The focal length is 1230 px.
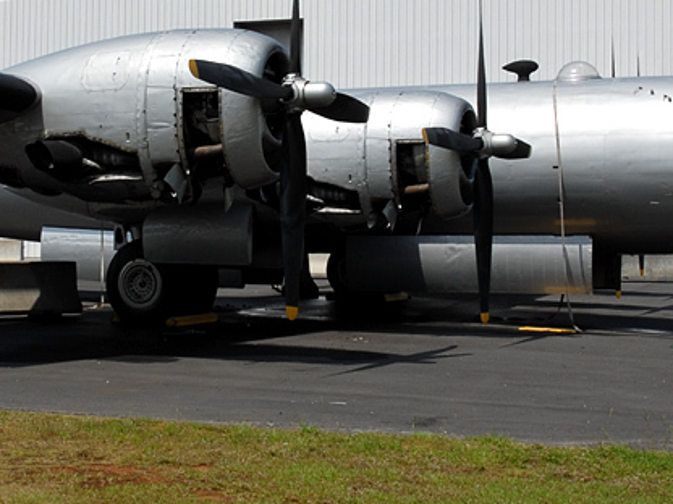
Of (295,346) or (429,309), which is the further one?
(429,309)

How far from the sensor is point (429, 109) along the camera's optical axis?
1835 cm

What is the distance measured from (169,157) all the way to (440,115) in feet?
16.0

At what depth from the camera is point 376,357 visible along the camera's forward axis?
15.3 meters

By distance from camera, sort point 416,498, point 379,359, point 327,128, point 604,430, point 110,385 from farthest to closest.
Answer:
point 327,128 → point 379,359 → point 110,385 → point 604,430 → point 416,498

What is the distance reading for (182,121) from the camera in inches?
591

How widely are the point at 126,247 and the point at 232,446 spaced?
1007cm

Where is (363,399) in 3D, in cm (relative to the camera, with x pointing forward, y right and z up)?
(1129, 22, -133)

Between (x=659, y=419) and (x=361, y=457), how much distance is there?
127 inches

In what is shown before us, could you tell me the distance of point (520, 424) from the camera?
9955 millimetres

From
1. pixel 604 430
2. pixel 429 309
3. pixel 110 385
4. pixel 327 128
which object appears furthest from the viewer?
pixel 429 309

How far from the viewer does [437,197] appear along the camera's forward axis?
18.3 meters

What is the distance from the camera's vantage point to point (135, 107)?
15041 millimetres

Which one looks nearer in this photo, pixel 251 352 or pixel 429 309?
pixel 251 352

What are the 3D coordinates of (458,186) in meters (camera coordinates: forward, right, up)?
(18.34, 1.76, 0.97)

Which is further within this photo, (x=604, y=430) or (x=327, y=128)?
(x=327, y=128)

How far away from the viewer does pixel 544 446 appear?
8778 millimetres

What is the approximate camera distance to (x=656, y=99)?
19.4 m

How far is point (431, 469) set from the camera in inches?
312

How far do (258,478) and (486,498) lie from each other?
1367mm

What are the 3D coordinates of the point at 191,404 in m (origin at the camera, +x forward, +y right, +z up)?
(10.78, -1.27, -1.34)

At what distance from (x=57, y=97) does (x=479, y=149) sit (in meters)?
6.40

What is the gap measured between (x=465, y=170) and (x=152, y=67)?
18.3 ft
